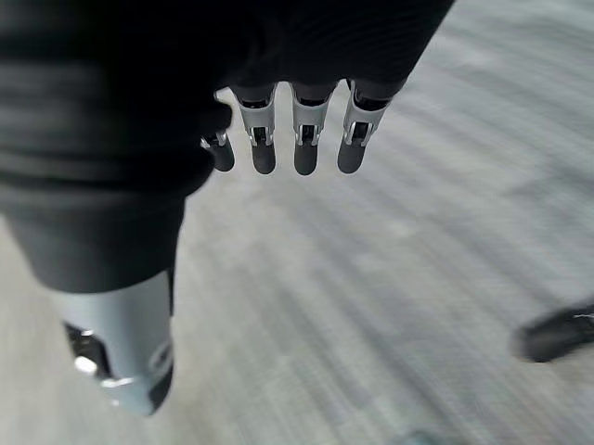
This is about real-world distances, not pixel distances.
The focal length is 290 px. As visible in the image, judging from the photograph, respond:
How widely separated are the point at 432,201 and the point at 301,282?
1.165 ft

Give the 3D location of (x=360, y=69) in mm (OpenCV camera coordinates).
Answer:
(19, -42, 74)

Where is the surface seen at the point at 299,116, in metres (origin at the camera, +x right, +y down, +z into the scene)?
(0.008, -0.060, 0.146)

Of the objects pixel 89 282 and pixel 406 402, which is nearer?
pixel 89 282

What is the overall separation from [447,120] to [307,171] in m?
0.598

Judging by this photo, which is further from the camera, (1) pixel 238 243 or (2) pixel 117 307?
(1) pixel 238 243

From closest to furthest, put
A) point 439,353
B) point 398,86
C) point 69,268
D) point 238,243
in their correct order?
point 69,268 → point 398,86 → point 439,353 → point 238,243

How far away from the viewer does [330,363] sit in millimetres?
681

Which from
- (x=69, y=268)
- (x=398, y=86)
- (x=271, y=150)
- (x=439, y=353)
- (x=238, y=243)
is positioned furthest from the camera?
(x=238, y=243)

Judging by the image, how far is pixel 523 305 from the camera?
1.688ft

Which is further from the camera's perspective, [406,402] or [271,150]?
[406,402]

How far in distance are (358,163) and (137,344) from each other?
0.154 m

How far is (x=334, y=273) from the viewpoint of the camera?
0.704 meters

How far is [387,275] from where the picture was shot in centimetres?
64.0

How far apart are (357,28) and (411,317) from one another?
2.072 ft

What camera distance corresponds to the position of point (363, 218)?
0.688 metres

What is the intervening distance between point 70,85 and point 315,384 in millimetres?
760

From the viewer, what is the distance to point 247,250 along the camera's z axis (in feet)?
2.827

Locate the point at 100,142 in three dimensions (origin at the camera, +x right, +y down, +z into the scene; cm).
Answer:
(-2.9, -1.5, 4.7)

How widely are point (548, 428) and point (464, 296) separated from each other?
0.241m

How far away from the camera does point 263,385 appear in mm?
771

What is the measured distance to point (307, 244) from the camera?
753mm

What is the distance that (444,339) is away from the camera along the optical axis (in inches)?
22.43
